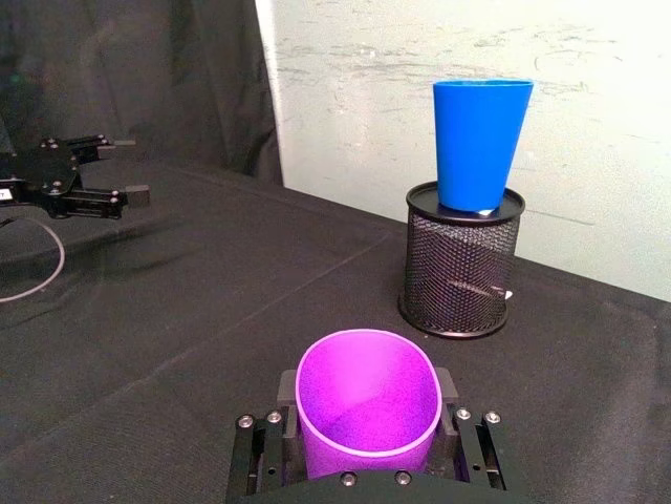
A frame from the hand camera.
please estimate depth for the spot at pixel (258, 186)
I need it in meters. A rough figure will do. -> Roughly 0.66m.
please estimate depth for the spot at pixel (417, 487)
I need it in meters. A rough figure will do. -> Roughly 0.10m.
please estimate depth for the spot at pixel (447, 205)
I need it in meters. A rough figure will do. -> Roughly 0.30m.
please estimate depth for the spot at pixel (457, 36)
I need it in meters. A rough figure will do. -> Roughly 0.66m.
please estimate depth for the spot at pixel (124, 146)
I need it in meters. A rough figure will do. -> Roughly 0.40m.
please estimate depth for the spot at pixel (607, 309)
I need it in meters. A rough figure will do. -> Roughly 0.34m.
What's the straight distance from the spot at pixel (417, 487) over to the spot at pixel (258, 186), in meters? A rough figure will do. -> Straight line: 0.60m.
